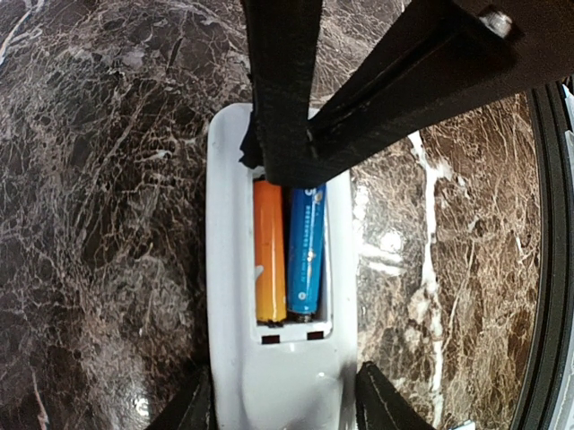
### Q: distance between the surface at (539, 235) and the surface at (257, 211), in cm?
roughly 17.7 cm

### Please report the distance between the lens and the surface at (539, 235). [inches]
Approximately 5.7 in.

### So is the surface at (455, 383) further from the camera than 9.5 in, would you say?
No

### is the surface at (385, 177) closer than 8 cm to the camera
No

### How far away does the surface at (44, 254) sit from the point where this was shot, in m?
0.091 m or so.

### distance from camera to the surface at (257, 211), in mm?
92 mm from the camera.

